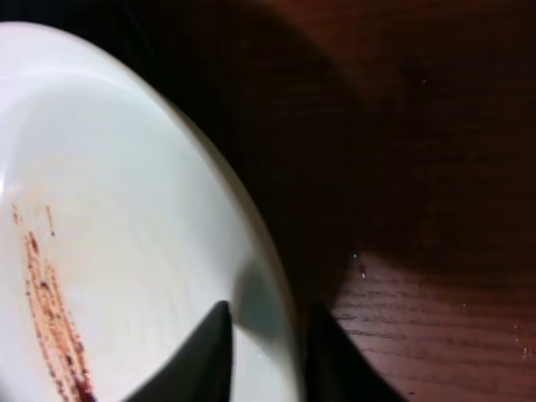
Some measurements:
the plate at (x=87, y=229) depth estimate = 11.8 cm
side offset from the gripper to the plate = left by 5.8 cm
